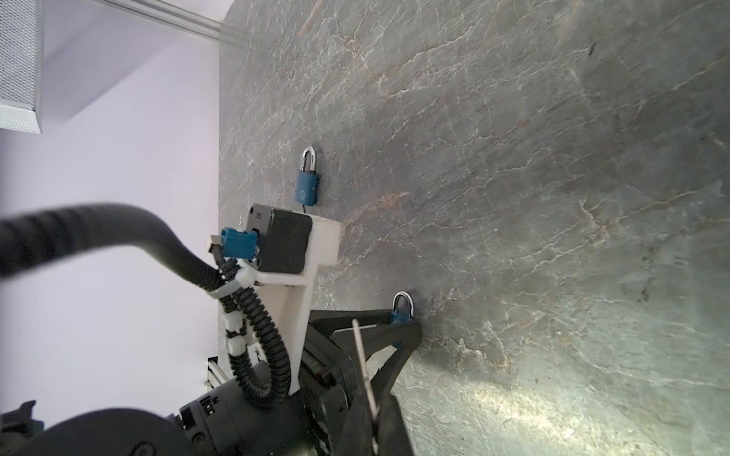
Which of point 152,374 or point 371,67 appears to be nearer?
point 371,67

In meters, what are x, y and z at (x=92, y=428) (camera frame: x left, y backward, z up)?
(0.082, -0.103, -0.057)

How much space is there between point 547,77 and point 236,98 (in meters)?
0.600

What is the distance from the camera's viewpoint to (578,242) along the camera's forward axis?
169 millimetres

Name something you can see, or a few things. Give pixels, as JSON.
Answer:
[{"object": "thin metal key", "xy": [362, 361]}]

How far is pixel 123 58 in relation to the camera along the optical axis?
701 mm

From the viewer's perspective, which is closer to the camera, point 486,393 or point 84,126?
point 486,393

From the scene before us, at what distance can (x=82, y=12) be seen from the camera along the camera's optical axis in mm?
664

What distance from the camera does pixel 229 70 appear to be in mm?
686

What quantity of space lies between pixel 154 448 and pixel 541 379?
18.2 cm

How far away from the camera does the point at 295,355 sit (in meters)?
0.179

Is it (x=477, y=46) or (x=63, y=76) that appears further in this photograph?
(x=63, y=76)

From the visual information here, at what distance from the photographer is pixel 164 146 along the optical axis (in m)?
0.739

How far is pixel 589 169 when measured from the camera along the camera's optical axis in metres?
0.165

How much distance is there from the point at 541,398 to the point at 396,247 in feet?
0.461

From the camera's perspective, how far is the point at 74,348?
645 mm

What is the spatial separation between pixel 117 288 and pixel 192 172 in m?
0.268

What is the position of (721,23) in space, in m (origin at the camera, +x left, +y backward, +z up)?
(-0.143, -0.128, 0.076)
